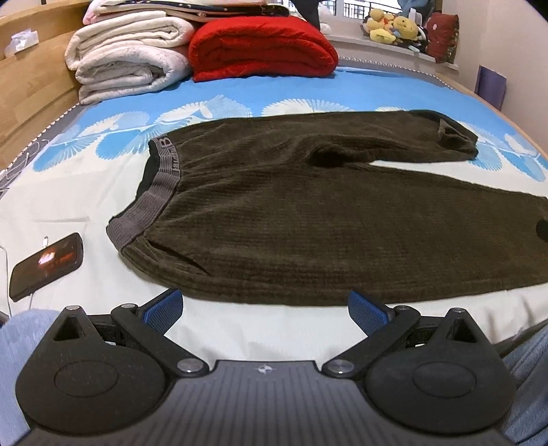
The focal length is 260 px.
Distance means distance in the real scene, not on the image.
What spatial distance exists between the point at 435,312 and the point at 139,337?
0.29 metres

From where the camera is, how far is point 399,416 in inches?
1.49

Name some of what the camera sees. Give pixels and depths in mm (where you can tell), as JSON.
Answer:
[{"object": "red blanket", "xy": [260, 48], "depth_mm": 761}, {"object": "wooden headboard", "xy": [31, 89]}, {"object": "phone", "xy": [46, 266]}]

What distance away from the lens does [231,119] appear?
1.698ft

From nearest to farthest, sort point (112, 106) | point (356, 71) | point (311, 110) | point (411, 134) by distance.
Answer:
point (411, 134) → point (311, 110) → point (112, 106) → point (356, 71)

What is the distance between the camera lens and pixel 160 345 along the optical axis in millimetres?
68

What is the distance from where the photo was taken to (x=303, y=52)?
2.534 feet

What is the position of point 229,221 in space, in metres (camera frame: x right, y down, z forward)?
(-0.046, -0.010, 0.314)

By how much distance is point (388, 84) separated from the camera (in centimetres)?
86.2

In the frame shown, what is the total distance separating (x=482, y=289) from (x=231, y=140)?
49.0 centimetres

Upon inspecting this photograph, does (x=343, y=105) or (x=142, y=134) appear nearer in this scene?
(x=142, y=134)

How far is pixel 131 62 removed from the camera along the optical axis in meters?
0.74

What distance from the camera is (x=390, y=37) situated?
41.76 inches

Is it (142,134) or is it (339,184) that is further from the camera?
(142,134)

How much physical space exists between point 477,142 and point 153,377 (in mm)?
886

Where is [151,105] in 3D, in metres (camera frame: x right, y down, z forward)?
(-0.386, -0.415, 0.716)

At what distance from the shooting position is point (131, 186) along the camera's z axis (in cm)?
40.4

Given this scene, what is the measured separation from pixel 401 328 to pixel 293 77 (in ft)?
3.29
